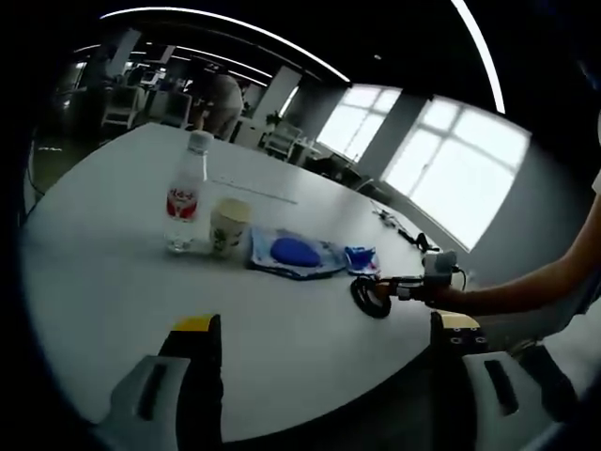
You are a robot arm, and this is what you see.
At what distance from the camera does the point at (358, 103) appear? Use metres.
Roughly 3.47 metres.
Work out how far the point at (377, 379) is from the camera's viewpoint. Use metres.
Roughly 0.23 metres.
Report the depth value at the point at (343, 71). Use metres.
Roughly 3.35 metres.
Which is farther away in this picture, the point at (155, 174) or the point at (322, 130)?
The point at (322, 130).
What is the Euclidean distance between the point at (343, 71) and the point at (244, 218)? Use metres.
Roughly 4.73 metres.
Please tell me the depth of the point at (464, 107) as seen from the camera. Use metres.
Roughly 1.85 metres.
Checking: how far is the point at (358, 103) from the point at (377, 379)? Use metres.
Roughly 4.39 metres.
In this picture, how far from the camera is the point at (244, 218)? Use metres.
Roughly 0.28 metres.
